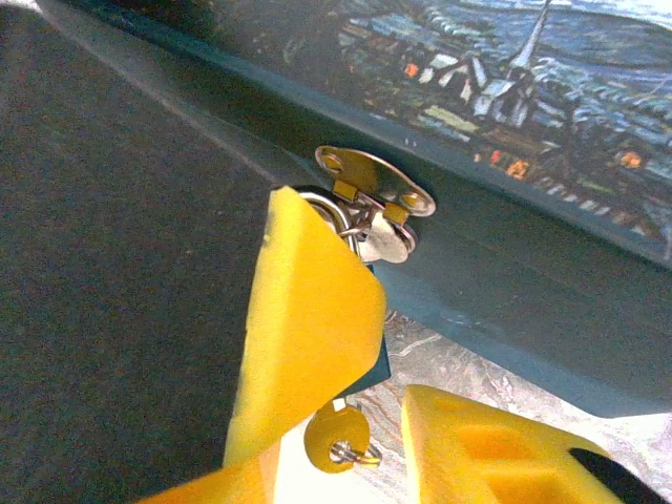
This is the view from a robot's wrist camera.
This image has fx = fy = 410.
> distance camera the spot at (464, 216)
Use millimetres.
It's 70 mm away.
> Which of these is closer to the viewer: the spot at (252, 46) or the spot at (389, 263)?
The spot at (252, 46) is closest.
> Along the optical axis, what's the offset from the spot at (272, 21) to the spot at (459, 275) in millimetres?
It's 21 mm farther away.
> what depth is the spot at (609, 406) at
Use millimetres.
Around 117 mm.
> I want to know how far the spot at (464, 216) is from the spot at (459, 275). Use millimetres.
Just about 26 mm.
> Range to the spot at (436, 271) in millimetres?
Close to 97 mm.
